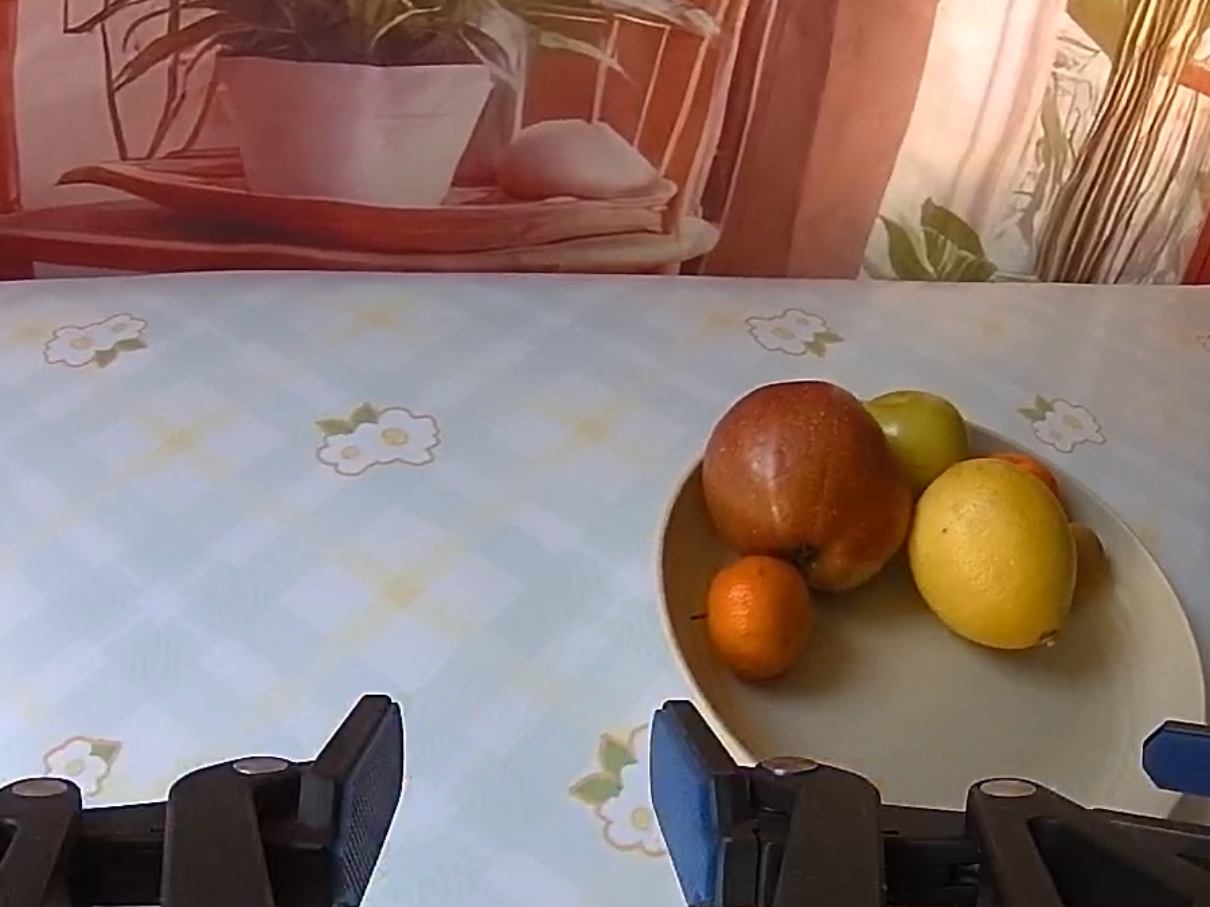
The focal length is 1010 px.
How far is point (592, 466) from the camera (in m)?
0.365
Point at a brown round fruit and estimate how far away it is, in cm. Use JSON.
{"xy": [805, 480], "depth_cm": 29.1}
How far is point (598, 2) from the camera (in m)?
0.467
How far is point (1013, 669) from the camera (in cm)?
30.3
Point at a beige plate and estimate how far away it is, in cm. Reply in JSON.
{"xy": [925, 711], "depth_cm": 29.0}
